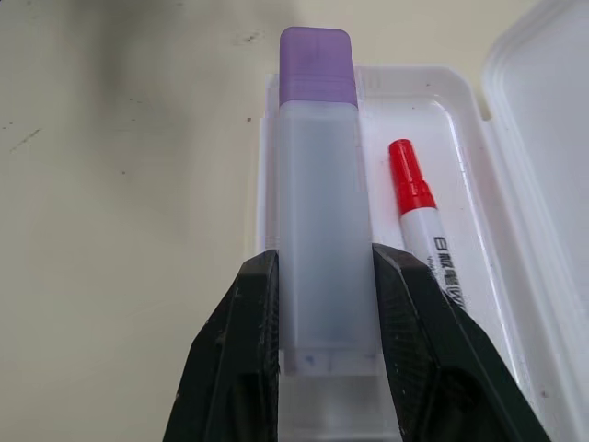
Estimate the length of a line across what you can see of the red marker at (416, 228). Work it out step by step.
True size ≈ 1.5 cm
Endpoints: (402, 233), (440, 221)
Size in pixels = √((440 − 402)² + (233 − 221)²) = 40 px
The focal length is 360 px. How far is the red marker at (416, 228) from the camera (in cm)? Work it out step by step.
Depth = focal length × true size / size in pixels = 360 × 1.5 / 40 = 13.5 cm
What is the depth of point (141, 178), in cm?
15.3
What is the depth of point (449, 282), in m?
0.127
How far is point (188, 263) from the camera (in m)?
0.136
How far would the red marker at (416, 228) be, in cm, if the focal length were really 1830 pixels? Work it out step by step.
Depth = focal length × true size / size in pixels = 1830 × 1.5 / 40 = 68.6 cm
